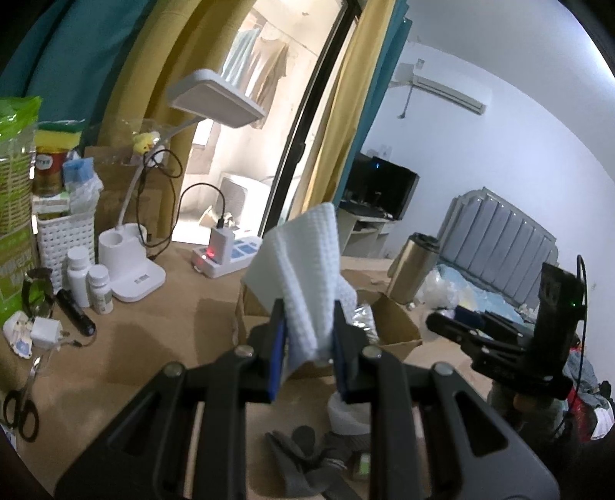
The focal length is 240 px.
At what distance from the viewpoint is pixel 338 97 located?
918 millimetres

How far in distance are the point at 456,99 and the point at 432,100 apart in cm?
26.3

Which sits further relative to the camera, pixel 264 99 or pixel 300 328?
pixel 264 99

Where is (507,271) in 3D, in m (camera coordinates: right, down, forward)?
(2.016, 0.227, 1.711)

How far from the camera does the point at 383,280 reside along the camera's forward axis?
63.2 cm

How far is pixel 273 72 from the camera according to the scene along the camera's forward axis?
4.388ft

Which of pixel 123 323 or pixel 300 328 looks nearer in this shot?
pixel 300 328

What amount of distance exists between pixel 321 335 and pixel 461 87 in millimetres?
2632

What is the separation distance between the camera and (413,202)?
6.814 feet

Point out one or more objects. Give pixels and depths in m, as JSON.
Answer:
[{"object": "open cardboard box", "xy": [392, 323], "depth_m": 0.377}, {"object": "white waffle cloth", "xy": [308, 269], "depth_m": 0.122}, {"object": "grey glove", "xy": [304, 450], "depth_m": 0.173}, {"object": "power strip", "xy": [227, 258], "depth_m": 0.403}]

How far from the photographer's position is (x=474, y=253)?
1.87 meters

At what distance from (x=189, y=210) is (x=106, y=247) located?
2372 millimetres

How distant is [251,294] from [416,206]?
7.035 feet

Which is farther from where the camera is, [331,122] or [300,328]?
[331,122]

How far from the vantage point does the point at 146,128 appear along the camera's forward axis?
0.31 meters

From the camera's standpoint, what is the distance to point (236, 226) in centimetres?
238.0

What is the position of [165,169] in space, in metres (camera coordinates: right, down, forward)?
(-0.238, -0.134, 0.333)

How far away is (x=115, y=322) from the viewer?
0.22 m
